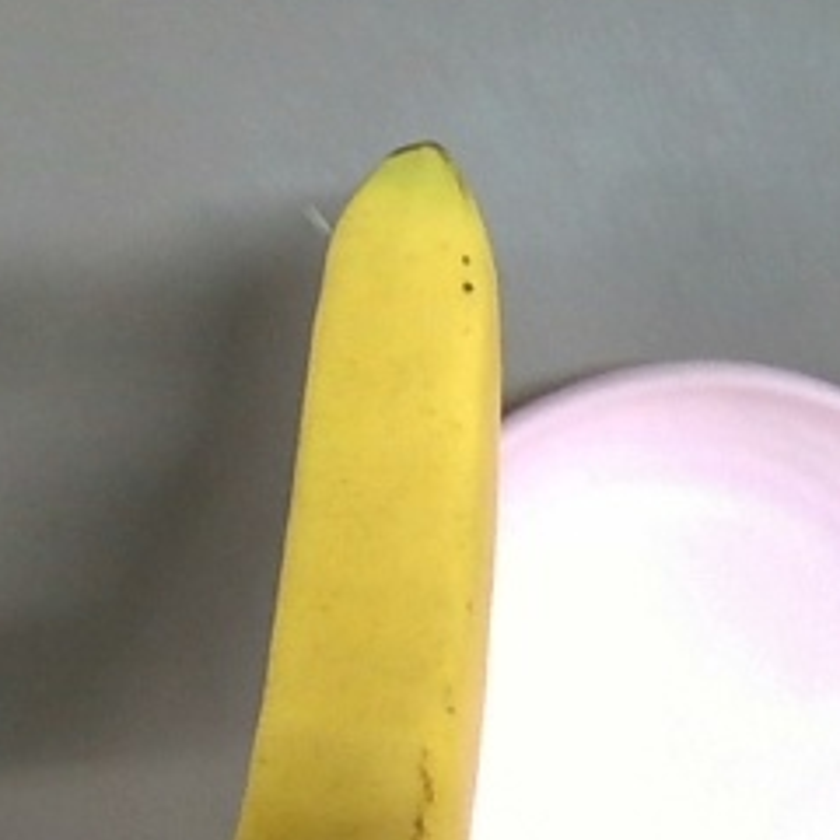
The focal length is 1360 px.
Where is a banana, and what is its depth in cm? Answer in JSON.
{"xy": [369, 719], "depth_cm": 18.5}
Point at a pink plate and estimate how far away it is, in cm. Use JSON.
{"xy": [757, 719], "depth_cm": 38.4}
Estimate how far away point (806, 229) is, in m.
0.366
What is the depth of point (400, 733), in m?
0.185
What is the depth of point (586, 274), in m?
0.364
